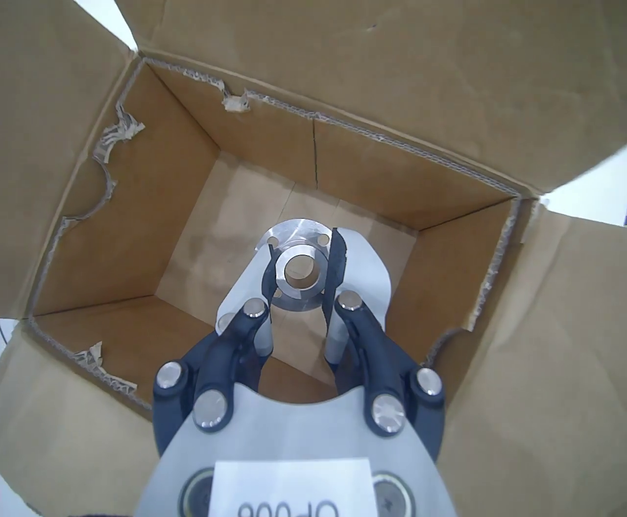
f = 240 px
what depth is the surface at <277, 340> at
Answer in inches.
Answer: About 12 inches.
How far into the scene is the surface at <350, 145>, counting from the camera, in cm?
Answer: Roughly 17 centimeters from the viewpoint.
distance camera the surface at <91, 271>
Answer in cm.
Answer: The surface at <91, 271> sits about 21 centimeters away.
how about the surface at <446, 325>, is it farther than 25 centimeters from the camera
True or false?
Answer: false
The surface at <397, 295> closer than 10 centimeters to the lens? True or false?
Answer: false
